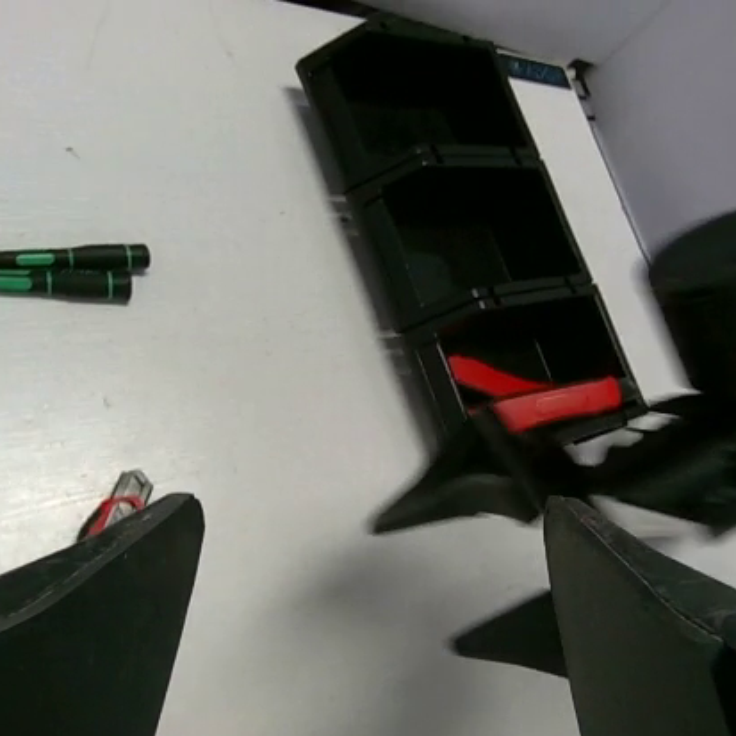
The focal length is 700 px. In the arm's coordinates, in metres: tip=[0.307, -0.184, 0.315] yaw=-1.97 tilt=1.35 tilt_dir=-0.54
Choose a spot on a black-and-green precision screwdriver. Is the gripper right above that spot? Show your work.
Black-and-green precision screwdriver: at (100, 257)
Where the gripper would land: (93, 652)
Offset right in the image ≈ -0.042 m
Offset up in the image ≈ 0.234 m
Image right, in the arm's axes = (cos(yaw), sin(yaw)) = (cos(-1.97), sin(-1.97)) = (-0.389, -0.921)
Image up, in the arm's axes = (-sin(yaw), cos(yaw)) = (0.921, -0.389)
Move = offset right × image right + offset up × image up = -0.042 × (-0.389, -0.921) + 0.234 × (0.921, -0.389) = (0.232, -0.052) m
New position = tip + move = (0.307, -0.184) + (0.232, -0.052) = (0.539, -0.236) m
Distance to move = √(0.232² + (-0.052)²) = 0.238 m
Lined up (within 0.02 m)? 0.238 ≥ 0.02, so no
